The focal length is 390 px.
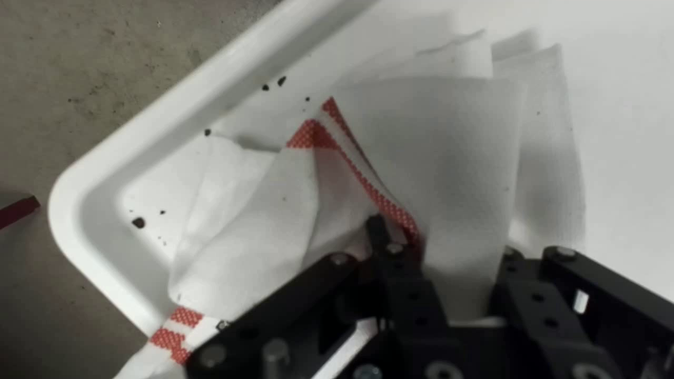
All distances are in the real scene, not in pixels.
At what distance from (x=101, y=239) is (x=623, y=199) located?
0.804 ft

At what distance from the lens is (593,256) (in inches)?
7.68

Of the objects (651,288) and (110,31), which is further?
(110,31)

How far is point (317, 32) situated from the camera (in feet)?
0.510

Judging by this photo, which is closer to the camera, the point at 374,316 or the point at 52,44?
the point at 374,316

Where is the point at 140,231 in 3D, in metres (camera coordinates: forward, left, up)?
(0.189, 0.096, -0.020)

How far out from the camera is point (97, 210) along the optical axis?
0.568ft

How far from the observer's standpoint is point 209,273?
16.4 centimetres

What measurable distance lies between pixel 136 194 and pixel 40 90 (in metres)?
0.916

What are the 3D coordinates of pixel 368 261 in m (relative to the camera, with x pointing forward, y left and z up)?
(0.127, -0.010, -0.023)

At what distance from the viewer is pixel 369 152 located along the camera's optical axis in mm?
149

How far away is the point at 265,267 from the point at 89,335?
1.222 meters

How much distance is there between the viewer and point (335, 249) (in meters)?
0.157

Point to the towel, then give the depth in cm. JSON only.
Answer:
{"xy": [464, 142], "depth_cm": 12.5}

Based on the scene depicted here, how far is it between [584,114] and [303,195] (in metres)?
0.131

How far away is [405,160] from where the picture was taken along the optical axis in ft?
0.460

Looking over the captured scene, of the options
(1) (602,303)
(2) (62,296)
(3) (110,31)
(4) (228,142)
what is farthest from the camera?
(2) (62,296)

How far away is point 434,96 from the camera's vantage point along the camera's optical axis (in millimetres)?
132
